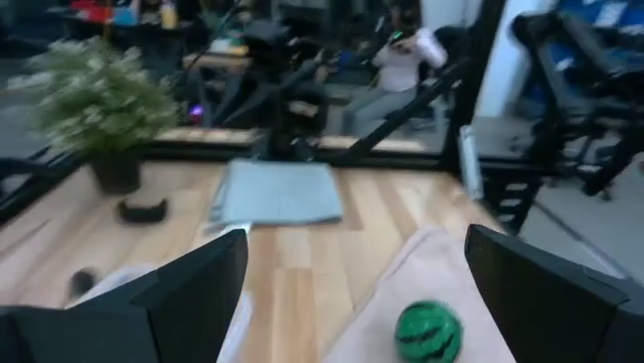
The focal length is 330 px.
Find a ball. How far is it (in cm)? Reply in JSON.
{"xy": [430, 331], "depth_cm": 27.6}
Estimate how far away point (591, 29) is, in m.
0.681
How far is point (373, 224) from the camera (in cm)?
51.2
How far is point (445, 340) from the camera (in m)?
0.272
